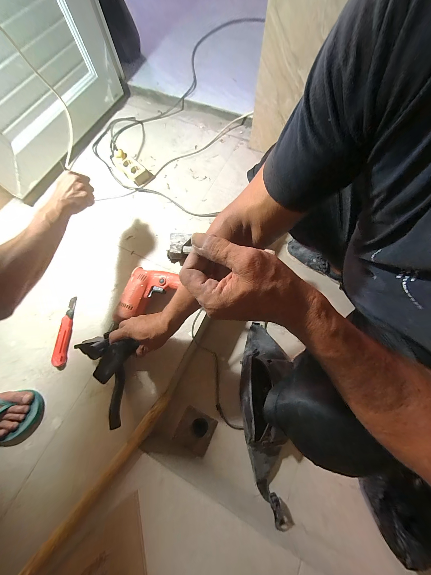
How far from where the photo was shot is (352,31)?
0.464ft

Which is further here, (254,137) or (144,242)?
(254,137)

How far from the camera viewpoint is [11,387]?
0.521 meters

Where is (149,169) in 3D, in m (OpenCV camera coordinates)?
(-0.243, -0.434, 0.738)

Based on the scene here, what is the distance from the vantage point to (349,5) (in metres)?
0.144

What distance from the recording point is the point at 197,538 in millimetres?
412

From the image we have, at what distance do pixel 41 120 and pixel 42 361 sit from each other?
29.28 inches

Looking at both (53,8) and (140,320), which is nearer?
(140,320)

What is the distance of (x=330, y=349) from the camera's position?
184 mm

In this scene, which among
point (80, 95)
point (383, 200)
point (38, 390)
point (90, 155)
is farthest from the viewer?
point (90, 155)

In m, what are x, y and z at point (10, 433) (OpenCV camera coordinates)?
(-0.488, 0.347, 0.477)

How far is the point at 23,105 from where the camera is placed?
1.912ft

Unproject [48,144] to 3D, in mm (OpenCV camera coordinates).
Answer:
(-568, -488, 683)

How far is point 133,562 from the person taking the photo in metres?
0.412

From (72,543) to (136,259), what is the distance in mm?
652

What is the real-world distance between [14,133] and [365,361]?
0.983 m

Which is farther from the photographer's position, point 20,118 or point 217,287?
point 20,118

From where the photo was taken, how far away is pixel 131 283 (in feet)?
1.760

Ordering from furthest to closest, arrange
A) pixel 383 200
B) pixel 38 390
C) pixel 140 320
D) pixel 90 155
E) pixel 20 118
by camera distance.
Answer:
pixel 90 155 > pixel 20 118 > pixel 38 390 > pixel 140 320 > pixel 383 200

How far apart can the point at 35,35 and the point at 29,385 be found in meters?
0.949

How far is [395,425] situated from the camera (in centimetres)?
18.2

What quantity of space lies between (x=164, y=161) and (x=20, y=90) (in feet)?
1.346

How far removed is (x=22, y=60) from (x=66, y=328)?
711mm
